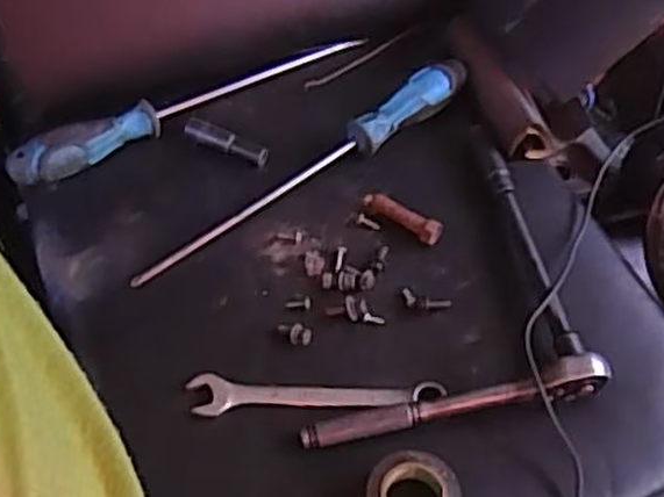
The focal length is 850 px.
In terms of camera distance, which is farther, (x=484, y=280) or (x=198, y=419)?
(x=484, y=280)

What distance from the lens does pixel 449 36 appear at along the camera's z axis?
67.8 centimetres

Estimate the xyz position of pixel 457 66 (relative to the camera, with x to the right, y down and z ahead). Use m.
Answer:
(0.096, -0.140, 0.659)

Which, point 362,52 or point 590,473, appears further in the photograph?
point 362,52

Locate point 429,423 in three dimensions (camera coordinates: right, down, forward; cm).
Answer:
(6.0, 10.8, 53.0)

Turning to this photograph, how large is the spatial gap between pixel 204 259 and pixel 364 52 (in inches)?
8.92

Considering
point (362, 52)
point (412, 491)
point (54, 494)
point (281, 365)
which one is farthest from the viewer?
point (362, 52)

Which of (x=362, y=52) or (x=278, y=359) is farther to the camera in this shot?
(x=362, y=52)

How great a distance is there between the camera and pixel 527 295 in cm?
57.9

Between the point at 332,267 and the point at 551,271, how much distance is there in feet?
0.491

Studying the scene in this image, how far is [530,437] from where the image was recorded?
52.6 centimetres

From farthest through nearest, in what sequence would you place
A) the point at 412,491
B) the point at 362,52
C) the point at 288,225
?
the point at 362,52, the point at 288,225, the point at 412,491

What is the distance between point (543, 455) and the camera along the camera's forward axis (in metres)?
0.522

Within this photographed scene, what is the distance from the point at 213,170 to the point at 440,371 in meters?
0.222

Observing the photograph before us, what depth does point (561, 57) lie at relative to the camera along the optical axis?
629 mm

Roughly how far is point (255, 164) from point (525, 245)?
204 mm

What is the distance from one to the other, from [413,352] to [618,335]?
135 mm

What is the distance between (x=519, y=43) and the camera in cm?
65.1

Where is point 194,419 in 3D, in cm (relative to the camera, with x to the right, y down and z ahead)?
(-8.5, 10.7, 52.9)

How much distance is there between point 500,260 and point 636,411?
13.1 centimetres

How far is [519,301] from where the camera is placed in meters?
0.578

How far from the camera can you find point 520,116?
0.629 meters

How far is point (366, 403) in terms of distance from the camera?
545 millimetres
